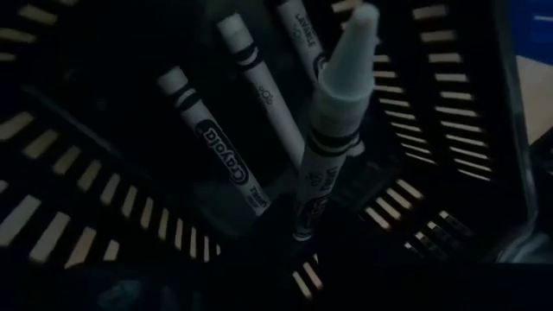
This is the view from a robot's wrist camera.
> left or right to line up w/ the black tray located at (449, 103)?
right
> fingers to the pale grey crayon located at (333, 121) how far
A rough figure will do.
approximately 6 centimeters
